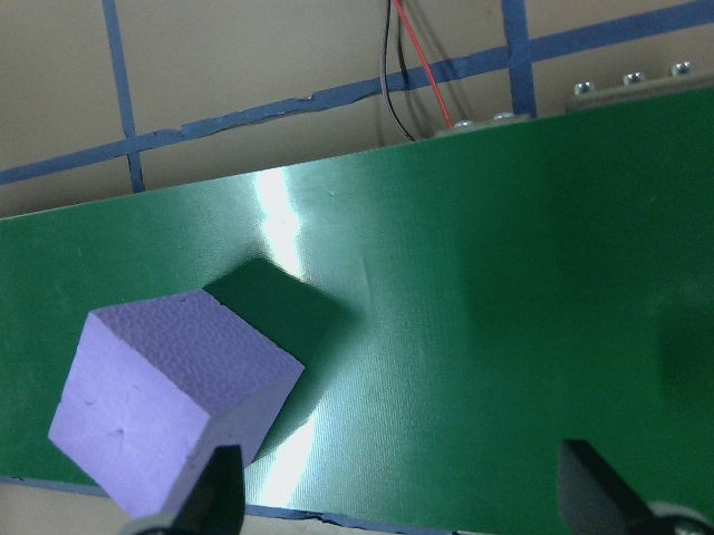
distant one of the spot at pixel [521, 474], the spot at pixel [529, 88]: The spot at pixel [529, 88].
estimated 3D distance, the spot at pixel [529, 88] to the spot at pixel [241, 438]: 196 millimetres.
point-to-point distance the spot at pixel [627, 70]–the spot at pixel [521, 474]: 172 millimetres.
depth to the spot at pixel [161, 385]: 180 millimetres.
